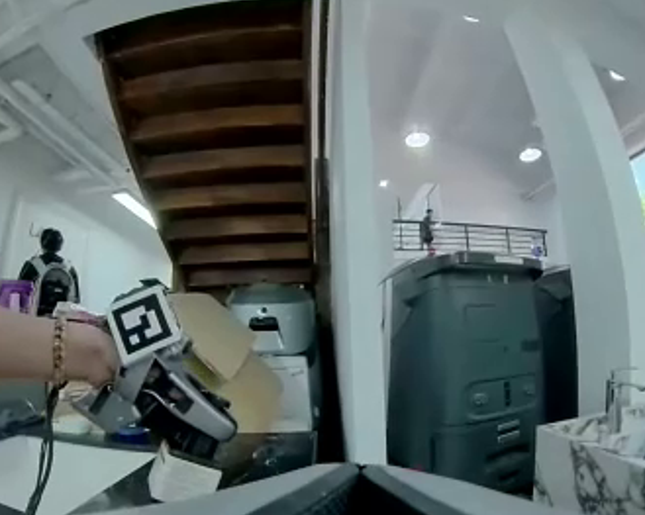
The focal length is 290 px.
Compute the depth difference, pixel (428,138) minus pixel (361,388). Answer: Pixel (428,138) is 191.4 in farther back.
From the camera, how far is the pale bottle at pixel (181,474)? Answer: Somewhere near 10.1 in.
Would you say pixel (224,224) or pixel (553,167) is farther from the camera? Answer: Pixel (224,224) is further away.
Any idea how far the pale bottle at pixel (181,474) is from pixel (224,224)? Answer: About 88.0 in.
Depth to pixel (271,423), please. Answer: It's 29.5 in away.
